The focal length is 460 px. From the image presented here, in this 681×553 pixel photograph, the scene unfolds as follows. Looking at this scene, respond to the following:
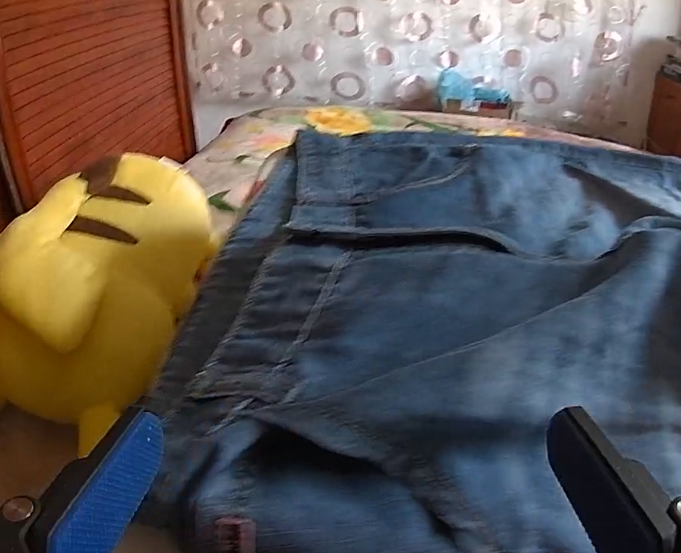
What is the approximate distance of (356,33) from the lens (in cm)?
179.5

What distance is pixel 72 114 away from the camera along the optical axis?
2.243ft

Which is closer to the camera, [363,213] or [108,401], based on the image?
[363,213]

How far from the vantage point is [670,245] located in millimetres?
217

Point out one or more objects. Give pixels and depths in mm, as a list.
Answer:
- yellow plush toy (88, 299): 390 mm

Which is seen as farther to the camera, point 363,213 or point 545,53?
point 545,53

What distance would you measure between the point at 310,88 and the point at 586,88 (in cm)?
127.1

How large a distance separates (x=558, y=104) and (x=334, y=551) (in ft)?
7.091

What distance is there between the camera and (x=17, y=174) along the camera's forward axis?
0.552 meters

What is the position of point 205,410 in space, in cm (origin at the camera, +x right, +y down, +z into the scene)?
(-5.5, 5.4, 17.7)

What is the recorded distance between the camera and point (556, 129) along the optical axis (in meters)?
1.896

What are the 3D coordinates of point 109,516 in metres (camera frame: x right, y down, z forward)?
(-0.048, 0.049, 0.077)

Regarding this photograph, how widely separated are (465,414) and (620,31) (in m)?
2.192

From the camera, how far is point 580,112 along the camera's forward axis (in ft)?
6.019

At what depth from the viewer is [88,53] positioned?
69.3 centimetres

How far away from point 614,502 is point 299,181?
345 millimetres

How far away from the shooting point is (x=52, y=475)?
36.7cm

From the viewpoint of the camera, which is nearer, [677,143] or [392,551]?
[392,551]
